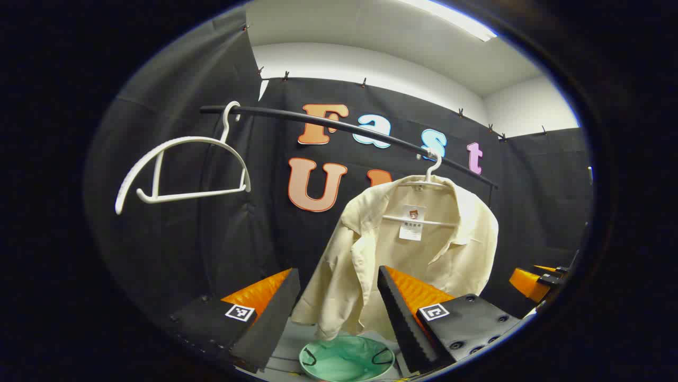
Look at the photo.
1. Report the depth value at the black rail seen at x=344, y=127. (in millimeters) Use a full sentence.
The z-distance from the camera to the black rail seen at x=344, y=127 is 283 mm.
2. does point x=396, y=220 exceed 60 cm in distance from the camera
no
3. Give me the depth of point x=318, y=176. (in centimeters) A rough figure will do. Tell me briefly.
Looking through the camera, point x=318, y=176 is about 90 cm away.
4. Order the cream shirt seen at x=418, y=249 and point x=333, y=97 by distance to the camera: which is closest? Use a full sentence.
Out of the cream shirt seen at x=418, y=249 and point x=333, y=97, closest to the camera is the cream shirt seen at x=418, y=249.
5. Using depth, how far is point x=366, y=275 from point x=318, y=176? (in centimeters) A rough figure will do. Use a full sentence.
In the real scene, point x=366, y=275 and point x=318, y=176 are separated by 66 cm, point to point.
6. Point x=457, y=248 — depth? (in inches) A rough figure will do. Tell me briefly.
The z-distance from the camera to point x=457, y=248 is 12 in.
